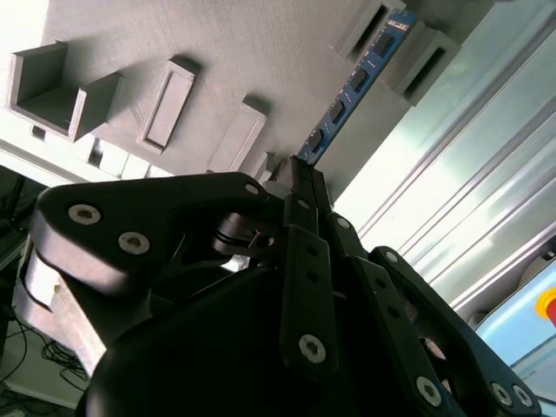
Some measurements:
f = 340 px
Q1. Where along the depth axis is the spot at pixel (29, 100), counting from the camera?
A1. 189 millimeters or so.

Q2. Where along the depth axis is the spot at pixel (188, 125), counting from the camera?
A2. 220 millimeters or so.

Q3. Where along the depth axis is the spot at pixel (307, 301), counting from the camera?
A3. 75 millimeters or so.

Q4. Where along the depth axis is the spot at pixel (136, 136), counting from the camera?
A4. 227 millimeters or so.

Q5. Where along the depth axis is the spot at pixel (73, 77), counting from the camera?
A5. 209 millimeters or so.

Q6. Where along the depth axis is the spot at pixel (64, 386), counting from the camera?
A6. 1703 millimeters or so.

